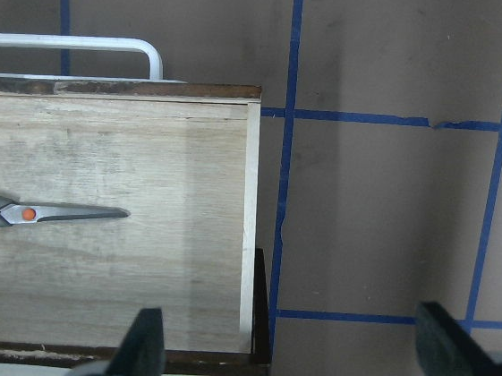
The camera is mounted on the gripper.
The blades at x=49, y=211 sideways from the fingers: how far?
Left 18.7 cm.
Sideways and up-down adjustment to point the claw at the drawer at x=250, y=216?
Left 1.7 cm and up 0.4 cm.
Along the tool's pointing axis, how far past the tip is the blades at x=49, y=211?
19.1 cm.
